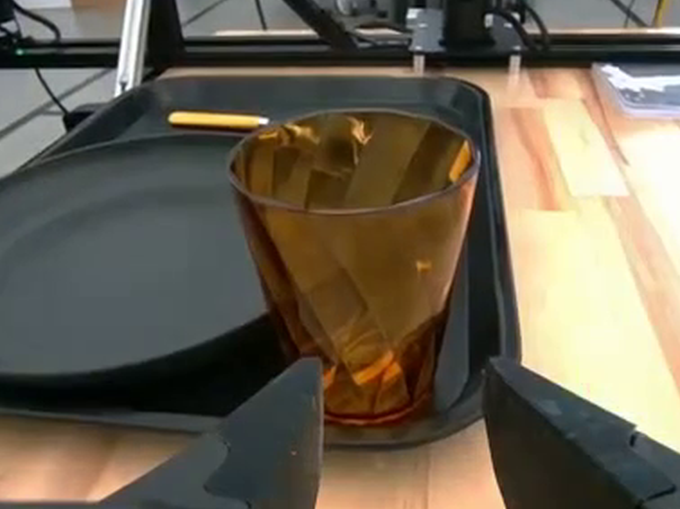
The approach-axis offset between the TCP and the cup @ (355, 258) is 81 millimeters.
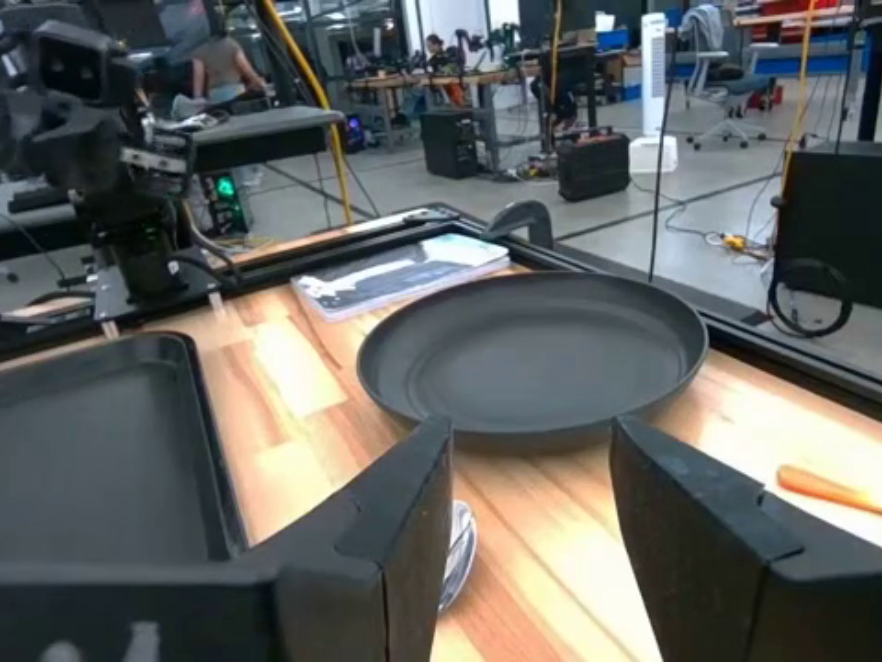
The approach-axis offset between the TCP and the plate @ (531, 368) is 324 millimeters.
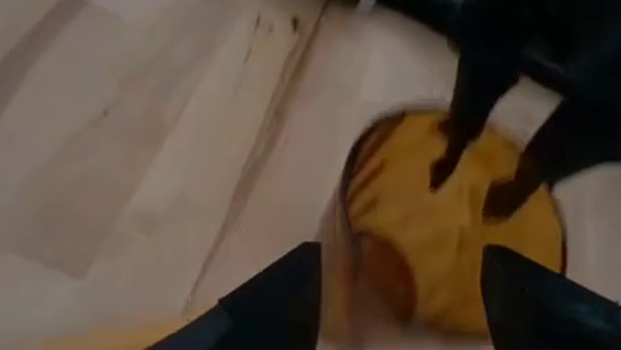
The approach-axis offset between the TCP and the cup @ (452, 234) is 109 millimeters.
